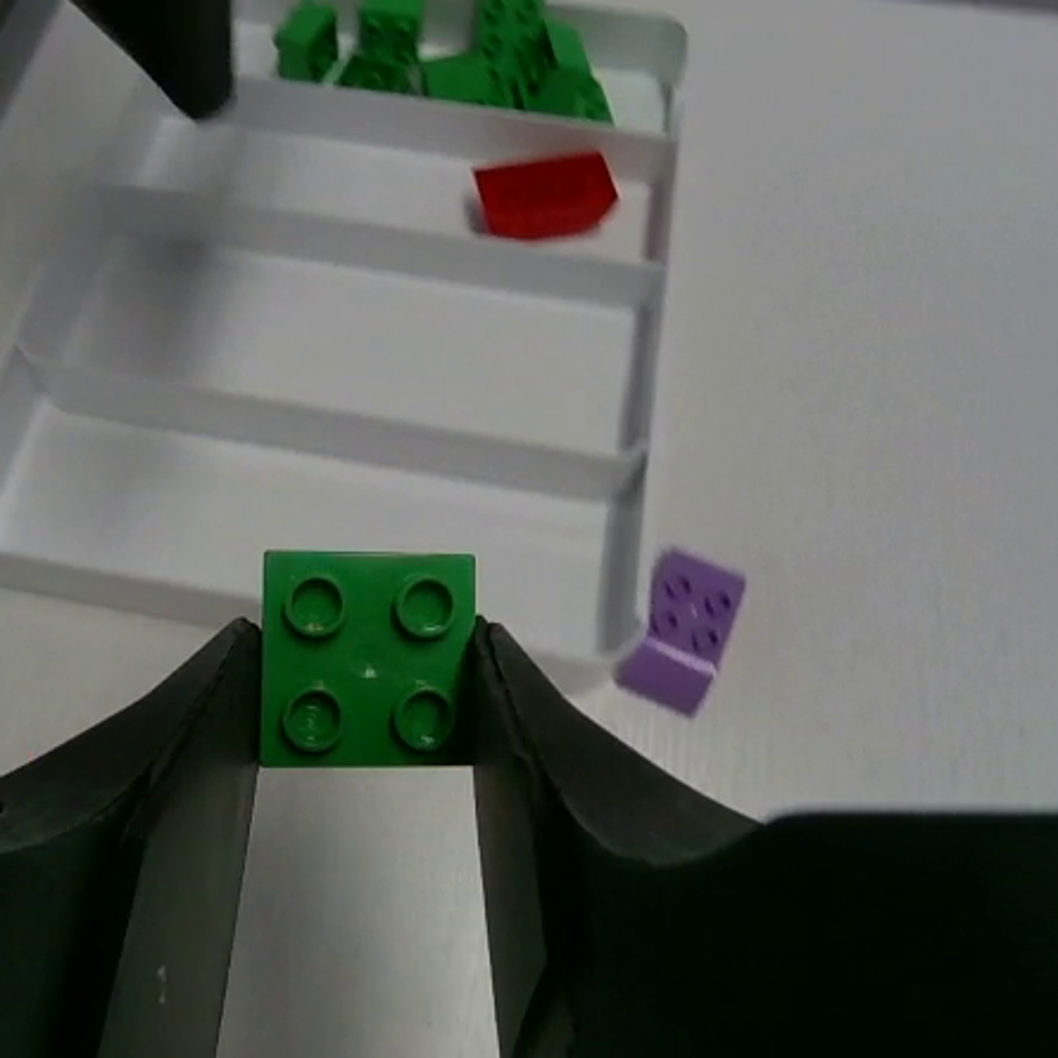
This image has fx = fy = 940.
Question: Cutting a taut straight cable from the camera to each object, which object, the red lego @ [555, 196] or the green lego @ [364, 633], gets the shorter cable? Return JSON.
Answer: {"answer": "the green lego"}

Question: Judging sizes from this photo as if everything were the same distance away, would you underestimate or overestimate the size of the purple flower-printed lego @ [697, 597] relative to the green lego @ [364, 633]? Return JSON.
Answer: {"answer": "underestimate"}

Question: If the aim is to nudge the red lego @ [555, 196] so it ends up further from the green lego @ [364, 633], should the gripper contact the red lego @ [555, 196] on its right or left side from the camera's perspective? Return JSON.
Answer: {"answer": "left"}

Question: If a robot correctly reported which side of the green lego @ [364, 633] the red lego @ [555, 196] is on, what did it report, left or right? Return JSON.
Answer: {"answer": "right"}

Question: If the camera rolled a full turn around its lens axis, which side of the image would the purple flower-printed lego @ [697, 597] be on, left or right? Return JSON.
Answer: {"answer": "right"}

Question: Scanning this photo from bottom to top, which of the red lego @ [555, 196] or the green lego @ [364, 633] do you reach last? Return JSON.
Answer: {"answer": "the red lego"}

